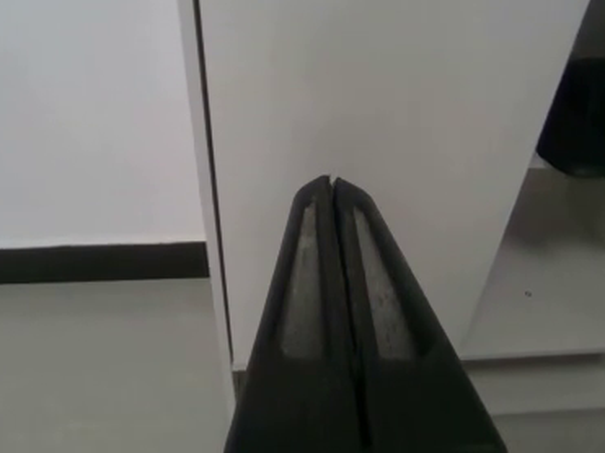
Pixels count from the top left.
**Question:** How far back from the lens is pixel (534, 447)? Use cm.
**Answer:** 65.8 centimetres.

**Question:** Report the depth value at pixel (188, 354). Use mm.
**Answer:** 720 millimetres.

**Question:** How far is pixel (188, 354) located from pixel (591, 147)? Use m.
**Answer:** 0.533 metres.

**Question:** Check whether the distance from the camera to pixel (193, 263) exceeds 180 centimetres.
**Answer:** No.

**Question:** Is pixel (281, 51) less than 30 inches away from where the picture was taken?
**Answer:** Yes.

